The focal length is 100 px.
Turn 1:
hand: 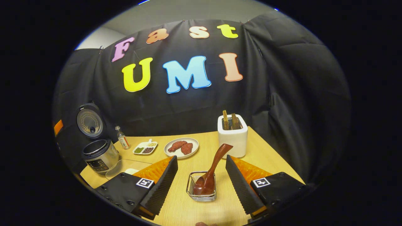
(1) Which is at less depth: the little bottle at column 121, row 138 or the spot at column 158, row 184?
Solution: Looks like the spot at column 158, row 184.
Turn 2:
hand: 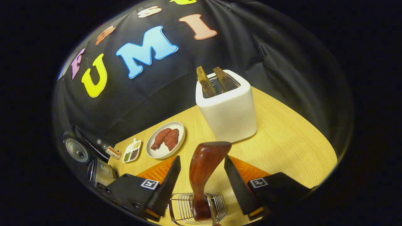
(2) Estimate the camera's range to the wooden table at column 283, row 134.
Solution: Roughly 21.9 centimetres.
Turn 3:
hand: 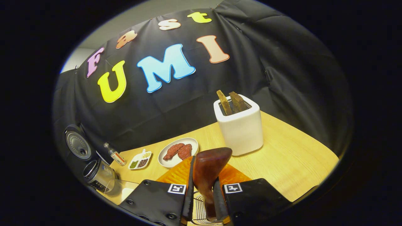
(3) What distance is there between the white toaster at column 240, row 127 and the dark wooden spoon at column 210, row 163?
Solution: 20.2 centimetres
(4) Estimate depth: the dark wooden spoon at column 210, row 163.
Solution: Estimated at 7.0 centimetres.
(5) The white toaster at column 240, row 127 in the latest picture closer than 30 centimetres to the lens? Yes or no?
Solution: yes
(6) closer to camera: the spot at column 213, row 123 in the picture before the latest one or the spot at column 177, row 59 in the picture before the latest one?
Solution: It looks like the spot at column 213, row 123 in the picture before the latest one is nearer.
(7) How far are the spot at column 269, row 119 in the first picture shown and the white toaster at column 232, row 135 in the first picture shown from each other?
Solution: About 67.1 centimetres, straight-line.
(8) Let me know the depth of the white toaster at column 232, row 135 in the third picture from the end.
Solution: The camera is 37.6 centimetres from the white toaster at column 232, row 135 in the third picture from the end.
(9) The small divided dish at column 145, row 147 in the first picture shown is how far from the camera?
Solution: About 56.3 centimetres.
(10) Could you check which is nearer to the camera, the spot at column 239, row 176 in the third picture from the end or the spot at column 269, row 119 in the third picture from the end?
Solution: The spot at column 239, row 176 in the third picture from the end sits closer.
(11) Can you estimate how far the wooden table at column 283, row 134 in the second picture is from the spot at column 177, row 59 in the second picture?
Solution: Roughly 62.8 centimetres in a straight line.
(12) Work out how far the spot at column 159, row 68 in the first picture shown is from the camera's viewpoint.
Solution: Estimated at 66.6 centimetres.
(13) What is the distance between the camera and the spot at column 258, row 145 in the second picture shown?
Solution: 23.6 centimetres.
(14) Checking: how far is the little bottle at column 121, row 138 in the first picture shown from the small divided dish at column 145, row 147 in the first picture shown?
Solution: Looks like 19.2 centimetres.
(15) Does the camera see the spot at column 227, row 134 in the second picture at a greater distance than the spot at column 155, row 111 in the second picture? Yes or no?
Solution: no
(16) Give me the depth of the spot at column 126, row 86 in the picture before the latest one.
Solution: Somewhere near 46.3 centimetres.
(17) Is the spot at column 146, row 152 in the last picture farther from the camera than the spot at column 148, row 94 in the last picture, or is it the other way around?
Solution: The spot at column 148, row 94 in the last picture, it's more distant.
